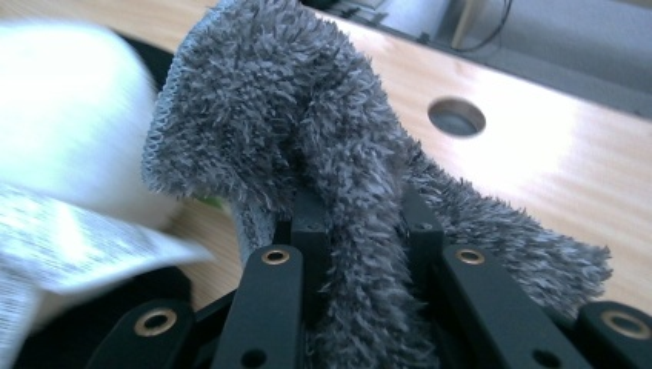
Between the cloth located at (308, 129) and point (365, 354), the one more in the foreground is point (365, 354).
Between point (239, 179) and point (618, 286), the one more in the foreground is point (239, 179).
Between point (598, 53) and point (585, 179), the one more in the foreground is point (585, 179).
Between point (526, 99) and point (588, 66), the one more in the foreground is point (526, 99).
